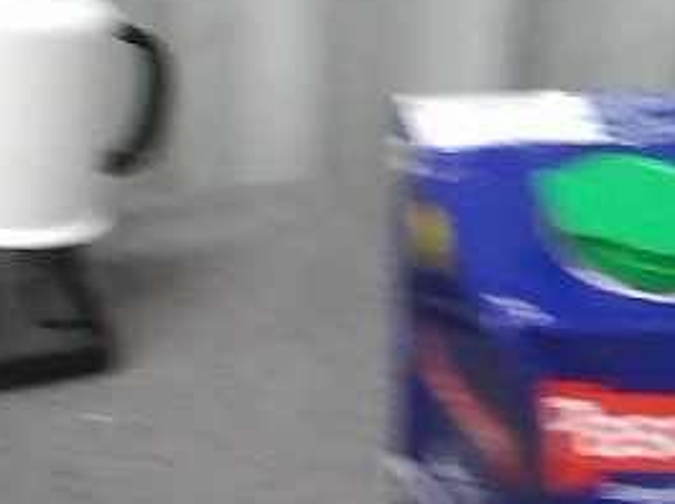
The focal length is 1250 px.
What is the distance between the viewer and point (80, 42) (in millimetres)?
438

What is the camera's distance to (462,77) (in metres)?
0.74

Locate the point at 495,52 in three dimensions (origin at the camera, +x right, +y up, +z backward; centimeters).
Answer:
(9.3, 11.8, -73.4)

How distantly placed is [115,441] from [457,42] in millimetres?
346

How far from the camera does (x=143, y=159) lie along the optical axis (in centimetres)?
52.3

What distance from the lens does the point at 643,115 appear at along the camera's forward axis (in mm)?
267

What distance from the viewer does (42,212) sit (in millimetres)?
455

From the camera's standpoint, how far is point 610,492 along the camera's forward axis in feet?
0.76

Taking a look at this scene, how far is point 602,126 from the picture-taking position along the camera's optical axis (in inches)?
10.30

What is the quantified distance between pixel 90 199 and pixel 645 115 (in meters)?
0.27

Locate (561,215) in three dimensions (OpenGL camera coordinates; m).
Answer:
(0.041, 0.007, -0.231)

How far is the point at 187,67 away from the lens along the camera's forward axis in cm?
67.4

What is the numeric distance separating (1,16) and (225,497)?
191 millimetres

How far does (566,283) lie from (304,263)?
1.339 ft

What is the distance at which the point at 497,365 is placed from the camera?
234 millimetres

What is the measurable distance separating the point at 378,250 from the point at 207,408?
16.9cm

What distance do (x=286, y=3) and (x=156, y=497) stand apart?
31.6 centimetres

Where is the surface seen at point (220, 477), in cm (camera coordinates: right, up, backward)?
(-4.4, -8.5, -47.6)
